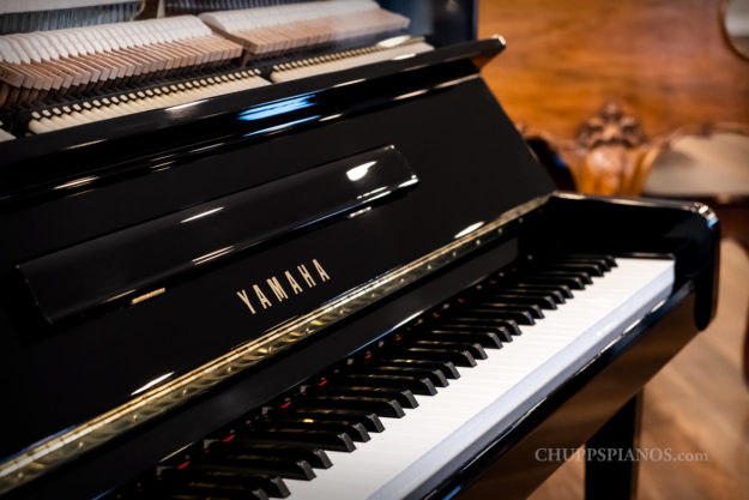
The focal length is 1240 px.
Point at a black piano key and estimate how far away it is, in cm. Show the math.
Location: (229, 479)
Edges: (163, 470), (288, 488)
Apparent span = √((288 − 163)² + (488 − 470)²) = 126 px
Actual span ≈ 7.8 cm
Distance from the camera = focal length × actual span / apparent span = 1240 × 7.8 / 126 = 76.8 cm
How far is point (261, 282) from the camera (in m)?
0.90
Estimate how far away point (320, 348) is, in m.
0.90
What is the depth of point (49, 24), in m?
0.93
